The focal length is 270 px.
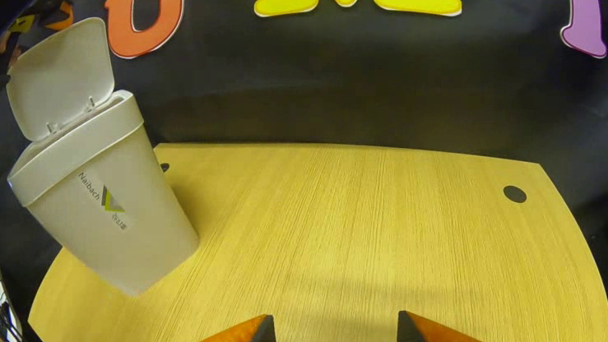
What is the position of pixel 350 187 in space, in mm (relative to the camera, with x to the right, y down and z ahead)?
(85, 34, 473)

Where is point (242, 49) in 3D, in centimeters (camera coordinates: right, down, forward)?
(-12.4, -26.6, 44.7)

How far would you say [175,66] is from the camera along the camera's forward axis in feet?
1.617

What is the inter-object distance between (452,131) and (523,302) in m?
0.388

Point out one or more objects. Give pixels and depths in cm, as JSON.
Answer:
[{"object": "wooden table", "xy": [368, 245], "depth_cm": 36.0}]

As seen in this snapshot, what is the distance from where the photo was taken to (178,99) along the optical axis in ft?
1.824

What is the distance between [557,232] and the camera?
0.294 meters

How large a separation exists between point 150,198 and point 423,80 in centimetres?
48.0

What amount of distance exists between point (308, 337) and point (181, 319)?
18.4 centimetres

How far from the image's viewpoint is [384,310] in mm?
269

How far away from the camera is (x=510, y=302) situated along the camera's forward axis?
226mm

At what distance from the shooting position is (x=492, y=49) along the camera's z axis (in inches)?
12.83

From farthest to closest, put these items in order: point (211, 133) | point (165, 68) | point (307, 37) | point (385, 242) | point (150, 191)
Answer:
point (211, 133)
point (165, 68)
point (307, 37)
point (385, 242)
point (150, 191)

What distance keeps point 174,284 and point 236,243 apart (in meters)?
0.129

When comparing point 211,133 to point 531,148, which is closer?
point 531,148

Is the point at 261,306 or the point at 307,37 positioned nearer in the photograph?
the point at 261,306

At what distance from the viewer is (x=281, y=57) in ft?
1.465

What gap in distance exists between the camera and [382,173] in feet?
1.635
